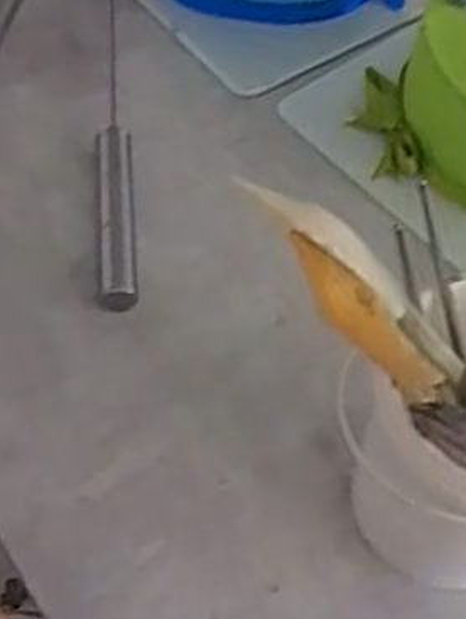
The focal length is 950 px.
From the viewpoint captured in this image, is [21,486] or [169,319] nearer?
[21,486]

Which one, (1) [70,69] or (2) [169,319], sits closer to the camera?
(2) [169,319]

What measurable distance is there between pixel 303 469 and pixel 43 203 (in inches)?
9.43

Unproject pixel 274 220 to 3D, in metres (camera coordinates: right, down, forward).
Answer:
(0.027, -0.059, 0.622)

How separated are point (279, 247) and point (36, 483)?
0.21 metres

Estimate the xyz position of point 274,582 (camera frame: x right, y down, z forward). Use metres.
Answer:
(0.021, 0.141, 0.507)

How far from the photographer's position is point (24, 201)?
0.61m

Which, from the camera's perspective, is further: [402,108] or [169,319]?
[402,108]

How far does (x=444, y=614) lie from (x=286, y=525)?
0.295ft

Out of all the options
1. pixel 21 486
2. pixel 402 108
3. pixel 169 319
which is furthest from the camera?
pixel 402 108

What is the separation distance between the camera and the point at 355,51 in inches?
28.51

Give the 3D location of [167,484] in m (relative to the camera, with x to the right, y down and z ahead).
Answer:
(-0.037, 0.097, 0.533)

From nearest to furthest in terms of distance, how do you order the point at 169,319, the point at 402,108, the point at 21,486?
the point at 21,486 → the point at 169,319 → the point at 402,108

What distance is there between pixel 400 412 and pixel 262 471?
148 millimetres

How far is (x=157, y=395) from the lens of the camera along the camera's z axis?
1.839 feet

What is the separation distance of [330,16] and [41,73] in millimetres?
238

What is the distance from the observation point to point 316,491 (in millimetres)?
536

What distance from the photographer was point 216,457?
1.781 feet

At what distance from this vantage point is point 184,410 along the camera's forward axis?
55.8cm

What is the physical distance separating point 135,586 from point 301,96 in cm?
36.8

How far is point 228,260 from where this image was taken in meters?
0.61

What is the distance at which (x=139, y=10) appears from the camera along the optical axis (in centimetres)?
72.7

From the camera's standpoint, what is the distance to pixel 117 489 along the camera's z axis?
0.53 metres
